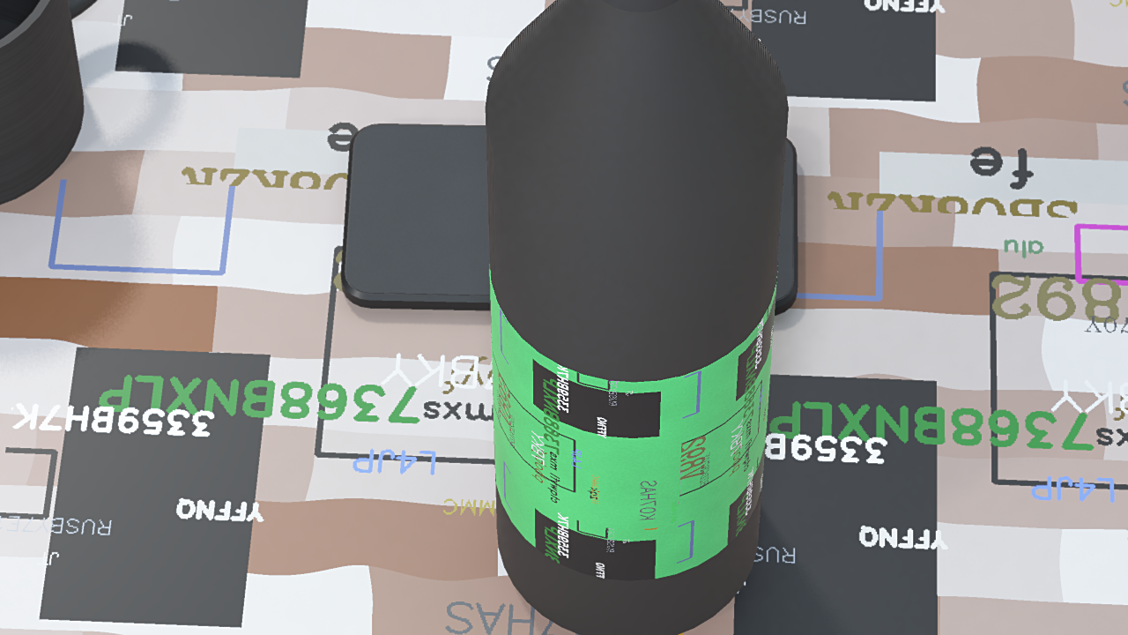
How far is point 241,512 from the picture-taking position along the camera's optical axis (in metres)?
1.41

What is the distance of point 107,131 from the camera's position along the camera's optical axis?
149.9 centimetres

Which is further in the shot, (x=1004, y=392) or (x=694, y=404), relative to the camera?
(x=1004, y=392)

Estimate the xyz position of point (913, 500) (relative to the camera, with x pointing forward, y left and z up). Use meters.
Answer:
(1.410, -0.118, -0.062)

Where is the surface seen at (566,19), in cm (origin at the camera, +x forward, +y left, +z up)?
(117.5, -0.1, 8.4)

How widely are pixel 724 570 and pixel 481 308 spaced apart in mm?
146

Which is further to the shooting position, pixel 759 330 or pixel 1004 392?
pixel 1004 392

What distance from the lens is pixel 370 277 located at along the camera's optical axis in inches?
57.19

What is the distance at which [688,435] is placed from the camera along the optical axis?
128.1cm

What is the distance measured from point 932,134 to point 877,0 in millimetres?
64

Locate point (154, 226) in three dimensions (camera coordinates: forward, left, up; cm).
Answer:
(147.5, 14.4, 3.2)

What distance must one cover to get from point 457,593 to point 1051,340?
0.23 m

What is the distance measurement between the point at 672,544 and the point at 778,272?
0.510 ft

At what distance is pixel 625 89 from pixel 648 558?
219mm

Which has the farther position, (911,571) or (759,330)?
(911,571)

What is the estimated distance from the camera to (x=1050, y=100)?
150.7 cm

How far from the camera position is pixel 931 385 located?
1436mm

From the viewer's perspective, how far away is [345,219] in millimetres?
1468

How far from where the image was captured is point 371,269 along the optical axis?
1454mm

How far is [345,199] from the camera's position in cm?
147.3
